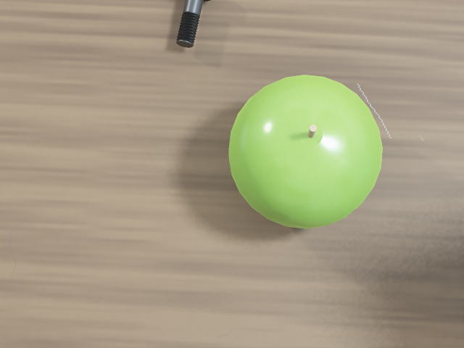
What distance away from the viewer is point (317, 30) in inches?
16.33

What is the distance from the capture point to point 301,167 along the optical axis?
34.6 cm

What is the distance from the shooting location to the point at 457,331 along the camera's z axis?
1.275ft

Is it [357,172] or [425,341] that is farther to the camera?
[425,341]

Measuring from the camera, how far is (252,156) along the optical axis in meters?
0.353

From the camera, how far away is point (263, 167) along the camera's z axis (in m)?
0.351

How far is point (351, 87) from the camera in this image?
0.410 meters

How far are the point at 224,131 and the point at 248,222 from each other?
41 mm

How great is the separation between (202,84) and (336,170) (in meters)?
0.089

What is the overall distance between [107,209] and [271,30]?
0.107 meters

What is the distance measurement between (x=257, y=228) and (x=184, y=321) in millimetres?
50

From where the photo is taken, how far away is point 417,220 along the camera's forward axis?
0.398 meters

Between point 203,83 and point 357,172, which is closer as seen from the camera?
point 357,172

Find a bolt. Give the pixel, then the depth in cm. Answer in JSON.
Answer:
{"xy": [189, 22], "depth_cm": 40.4}

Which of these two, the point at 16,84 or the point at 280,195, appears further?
the point at 16,84

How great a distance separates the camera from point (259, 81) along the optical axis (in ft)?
1.345

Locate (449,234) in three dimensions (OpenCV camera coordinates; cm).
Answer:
(9.3, 2.6, 39.7)

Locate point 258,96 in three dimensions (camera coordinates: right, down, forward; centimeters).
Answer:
(1.0, -3.0, 36.3)
